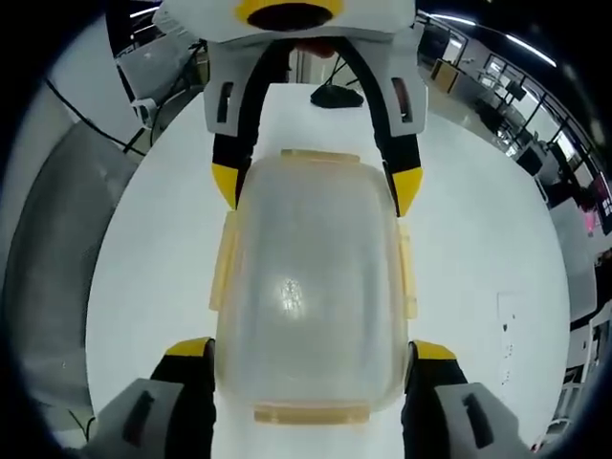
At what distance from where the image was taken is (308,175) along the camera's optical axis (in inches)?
6.73

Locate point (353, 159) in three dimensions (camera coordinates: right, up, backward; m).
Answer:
(0.044, 0.080, -0.175)

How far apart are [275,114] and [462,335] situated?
42.5 cm

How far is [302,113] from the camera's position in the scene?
297 millimetres

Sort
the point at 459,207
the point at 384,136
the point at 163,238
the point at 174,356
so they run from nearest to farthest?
the point at 174,356, the point at 384,136, the point at 163,238, the point at 459,207

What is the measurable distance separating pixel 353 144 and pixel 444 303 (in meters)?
0.246

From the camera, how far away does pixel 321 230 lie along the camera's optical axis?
0.162 m

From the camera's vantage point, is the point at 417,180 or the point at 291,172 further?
the point at 291,172

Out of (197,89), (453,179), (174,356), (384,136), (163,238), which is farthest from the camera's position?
(197,89)

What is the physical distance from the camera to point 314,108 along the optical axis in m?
0.307

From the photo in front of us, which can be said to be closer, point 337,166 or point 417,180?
point 417,180

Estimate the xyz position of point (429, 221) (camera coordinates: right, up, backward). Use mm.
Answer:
(157, 28, -222)

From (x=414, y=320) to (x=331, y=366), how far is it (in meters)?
0.105

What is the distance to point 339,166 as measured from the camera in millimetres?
173

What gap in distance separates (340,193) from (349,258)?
0.057 m

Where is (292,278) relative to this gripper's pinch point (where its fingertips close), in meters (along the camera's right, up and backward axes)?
(-0.022, 0.029, -0.023)

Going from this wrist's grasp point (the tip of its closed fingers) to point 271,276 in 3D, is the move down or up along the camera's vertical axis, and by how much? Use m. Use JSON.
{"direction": "up", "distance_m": 0.030}

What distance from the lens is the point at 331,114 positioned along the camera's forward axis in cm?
30.2

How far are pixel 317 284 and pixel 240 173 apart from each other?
0.101m

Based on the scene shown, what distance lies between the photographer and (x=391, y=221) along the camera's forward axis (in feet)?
0.533

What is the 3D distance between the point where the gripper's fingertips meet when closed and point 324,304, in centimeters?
1.9

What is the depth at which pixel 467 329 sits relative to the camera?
16.8cm

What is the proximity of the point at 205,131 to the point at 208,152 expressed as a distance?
0.221 ft

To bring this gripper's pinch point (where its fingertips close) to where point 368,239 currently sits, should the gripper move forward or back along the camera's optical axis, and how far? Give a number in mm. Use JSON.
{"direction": "forward", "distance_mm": 31}

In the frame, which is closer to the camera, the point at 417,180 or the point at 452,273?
the point at 417,180

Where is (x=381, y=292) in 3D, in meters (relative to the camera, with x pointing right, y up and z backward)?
(0.056, -0.037, -0.142)

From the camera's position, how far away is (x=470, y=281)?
7.57 inches
